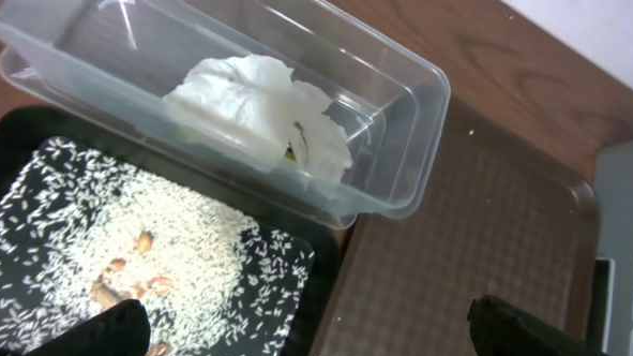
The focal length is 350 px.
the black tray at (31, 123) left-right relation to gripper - left
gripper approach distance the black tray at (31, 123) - 0.190 metres
